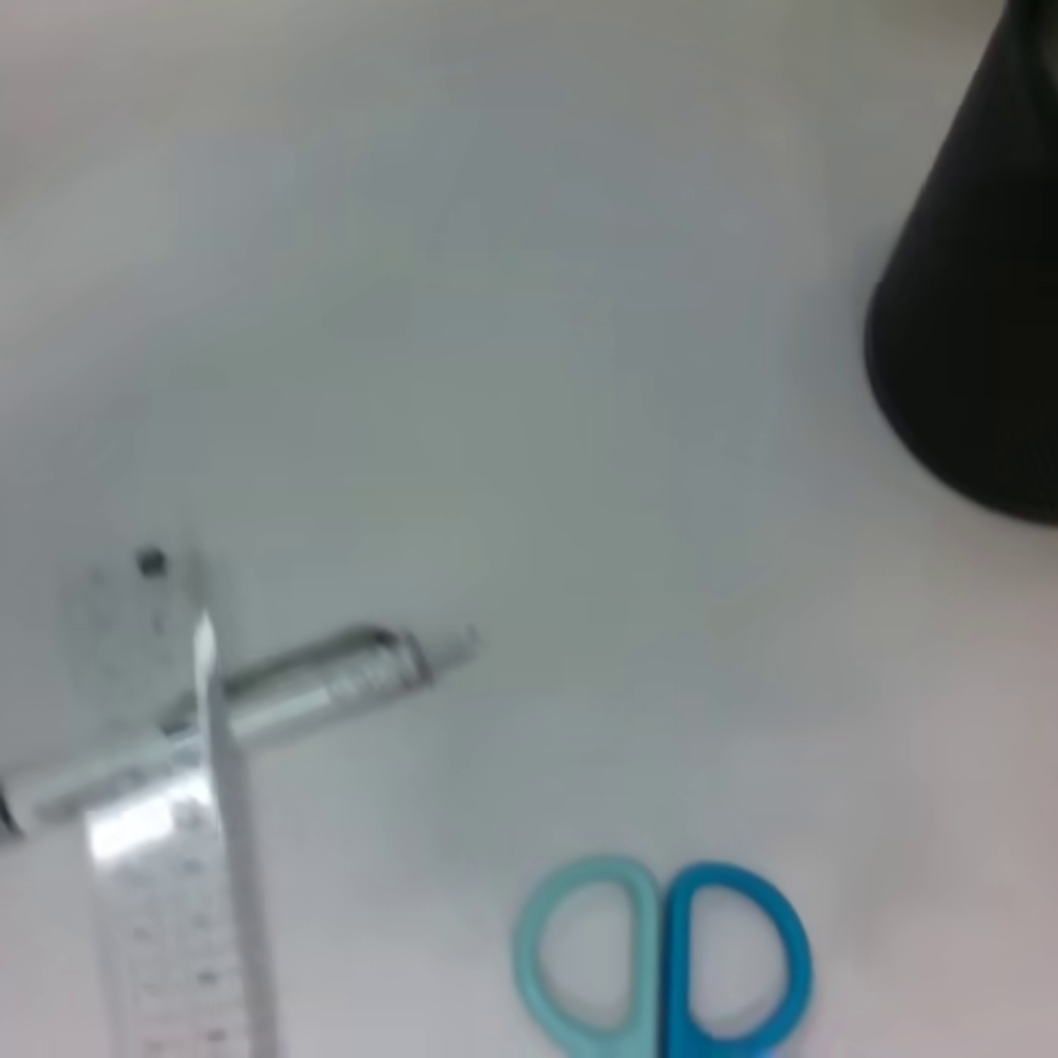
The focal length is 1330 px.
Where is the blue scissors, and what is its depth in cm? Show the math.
Position in the image: (662, 926)
Edges: (514, 956), (810, 956)
Size in pixels = 810 - 514 = 296 px
Physical size ≈ 5.3 cm
Distance from the camera = focal length × physical size / size in pixels = 1330 × 5.3 / 296 = 23.8 cm
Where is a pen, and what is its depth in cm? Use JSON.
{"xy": [349, 673], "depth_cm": 26.2}
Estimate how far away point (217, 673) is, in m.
0.268
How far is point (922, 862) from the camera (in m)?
0.250
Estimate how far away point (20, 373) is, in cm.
29.9
